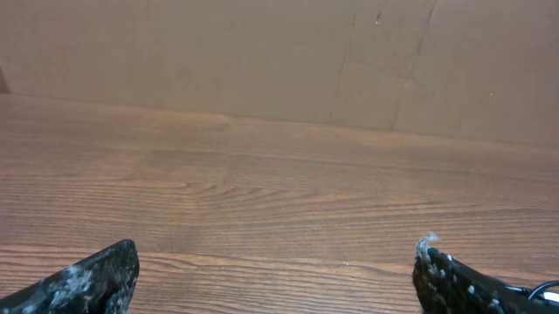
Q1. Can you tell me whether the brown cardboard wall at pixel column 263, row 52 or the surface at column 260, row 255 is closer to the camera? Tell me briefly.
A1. The surface at column 260, row 255, it seems.

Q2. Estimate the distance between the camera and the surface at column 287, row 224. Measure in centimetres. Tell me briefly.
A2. 34.7 cm or so.

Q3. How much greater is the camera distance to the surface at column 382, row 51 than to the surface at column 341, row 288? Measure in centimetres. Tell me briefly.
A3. 28.8 cm farther.

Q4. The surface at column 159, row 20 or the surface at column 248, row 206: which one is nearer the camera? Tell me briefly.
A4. The surface at column 248, row 206 is the nearer one.

